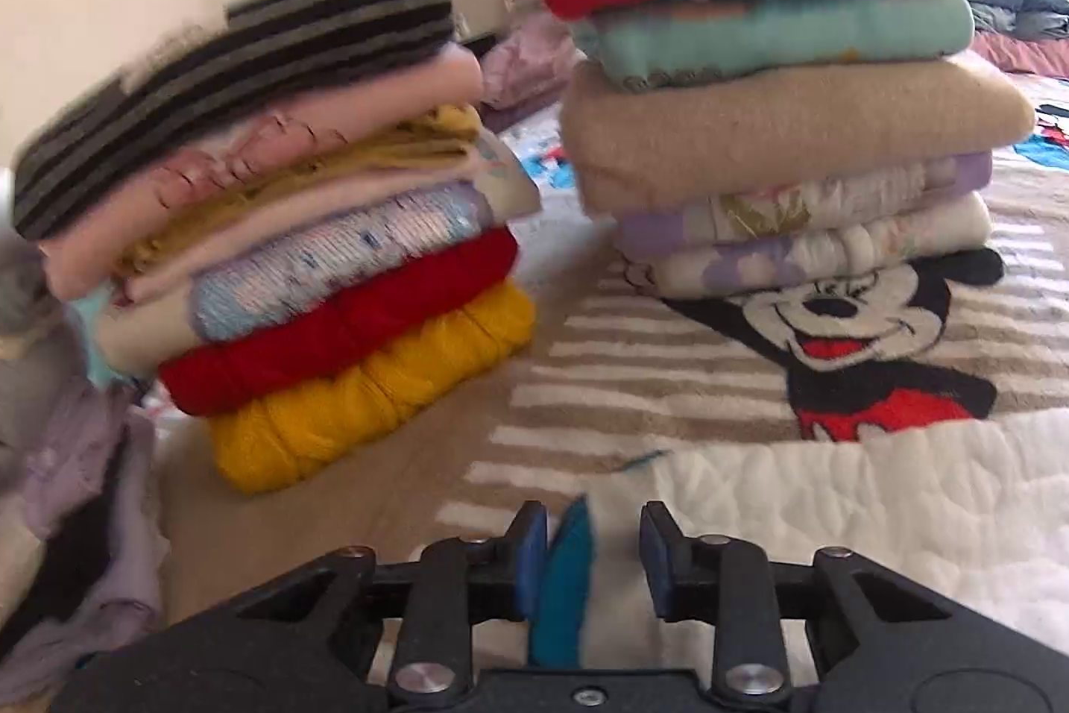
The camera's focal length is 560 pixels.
How wide must the gripper open to fit around the garment at <282, 438>?
3.7 centimetres

